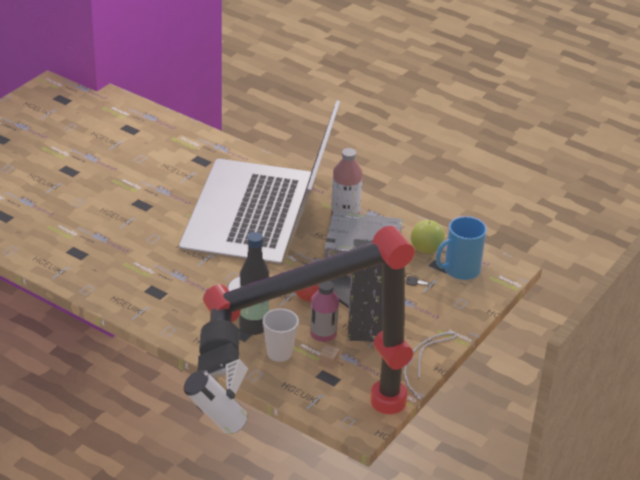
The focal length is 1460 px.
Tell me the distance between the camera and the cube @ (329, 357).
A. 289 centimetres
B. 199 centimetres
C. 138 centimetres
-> A.
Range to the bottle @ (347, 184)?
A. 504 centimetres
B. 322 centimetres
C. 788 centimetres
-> B.
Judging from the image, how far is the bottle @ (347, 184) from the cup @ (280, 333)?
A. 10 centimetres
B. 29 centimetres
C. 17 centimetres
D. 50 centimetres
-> D.
